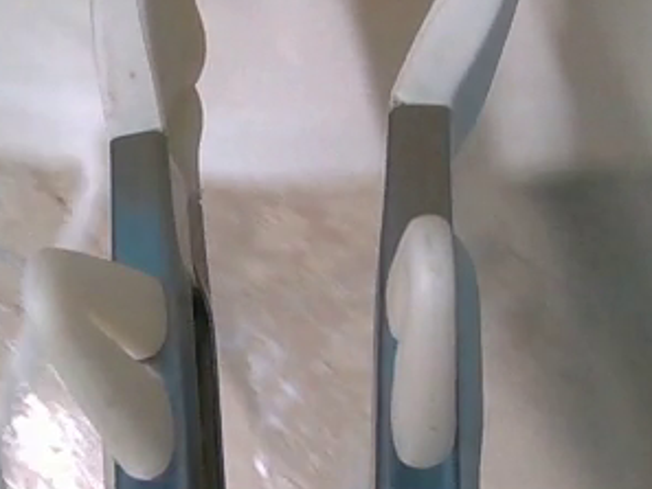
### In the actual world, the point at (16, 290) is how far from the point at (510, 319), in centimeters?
12.9 cm

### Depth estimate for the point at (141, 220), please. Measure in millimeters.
94 mm

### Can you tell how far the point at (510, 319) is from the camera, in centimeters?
21.2 cm

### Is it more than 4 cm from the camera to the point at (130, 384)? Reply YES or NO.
YES

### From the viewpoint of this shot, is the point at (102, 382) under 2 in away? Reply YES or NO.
NO

